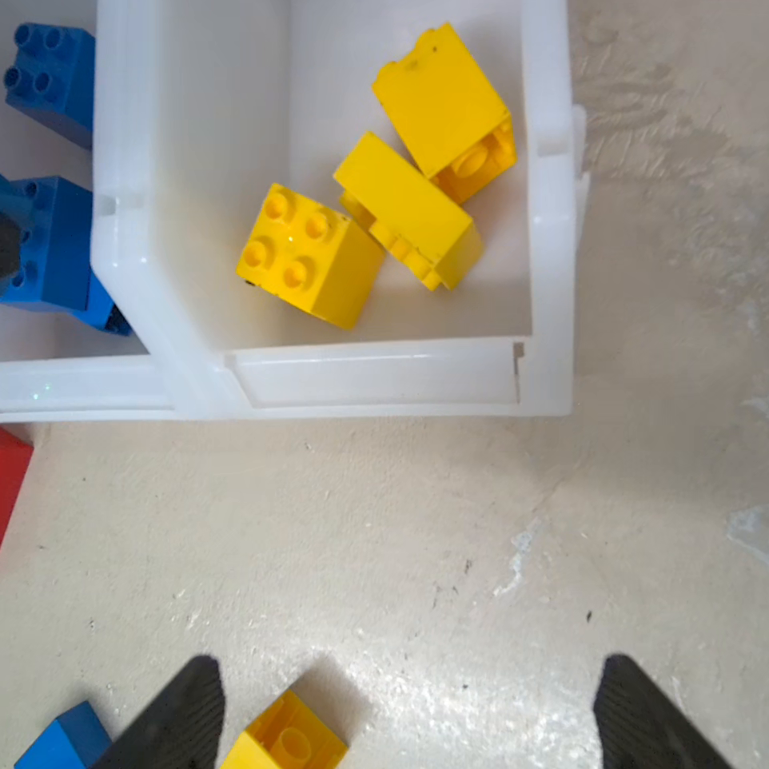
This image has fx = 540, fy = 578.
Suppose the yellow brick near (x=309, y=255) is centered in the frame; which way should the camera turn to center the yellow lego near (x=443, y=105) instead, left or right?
Right
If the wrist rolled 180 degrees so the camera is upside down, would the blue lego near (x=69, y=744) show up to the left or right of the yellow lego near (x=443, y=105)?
Right
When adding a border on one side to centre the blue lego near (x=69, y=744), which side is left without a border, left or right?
Right
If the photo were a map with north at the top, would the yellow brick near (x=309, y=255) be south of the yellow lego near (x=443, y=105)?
Yes
